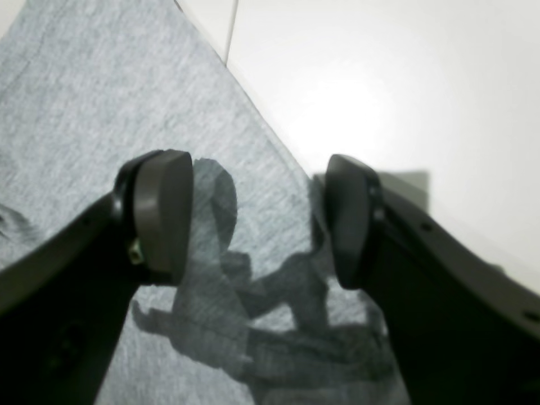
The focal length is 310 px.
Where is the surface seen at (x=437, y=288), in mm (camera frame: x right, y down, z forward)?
(34, 17, 64)

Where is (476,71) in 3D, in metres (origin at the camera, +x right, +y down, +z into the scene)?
(0.065, -0.041, 0.100)

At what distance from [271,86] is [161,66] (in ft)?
0.16

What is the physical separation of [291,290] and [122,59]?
120 mm

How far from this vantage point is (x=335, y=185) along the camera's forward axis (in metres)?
0.10

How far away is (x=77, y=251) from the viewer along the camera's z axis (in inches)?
2.53

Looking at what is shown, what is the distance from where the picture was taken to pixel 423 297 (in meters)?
0.07

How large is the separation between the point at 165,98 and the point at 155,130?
1.4 cm

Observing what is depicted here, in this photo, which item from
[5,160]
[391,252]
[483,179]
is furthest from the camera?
[5,160]

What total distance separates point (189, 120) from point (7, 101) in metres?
0.10

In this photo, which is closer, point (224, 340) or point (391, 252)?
point (391, 252)

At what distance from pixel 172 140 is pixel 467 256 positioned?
0.11m

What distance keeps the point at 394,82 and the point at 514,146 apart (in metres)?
0.04

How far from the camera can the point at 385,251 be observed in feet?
0.26

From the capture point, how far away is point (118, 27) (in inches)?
5.06

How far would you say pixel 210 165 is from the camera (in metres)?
0.13

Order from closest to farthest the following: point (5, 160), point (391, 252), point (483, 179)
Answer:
point (391, 252) → point (483, 179) → point (5, 160)

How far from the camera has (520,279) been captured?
0.11 metres

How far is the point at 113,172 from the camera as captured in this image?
141 millimetres

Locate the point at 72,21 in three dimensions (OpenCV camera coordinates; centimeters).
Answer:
(-8.8, -8.1, 13.3)

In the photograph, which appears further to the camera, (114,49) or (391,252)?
(114,49)

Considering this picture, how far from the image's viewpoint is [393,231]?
0.08 m

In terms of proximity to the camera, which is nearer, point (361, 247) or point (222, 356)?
point (361, 247)
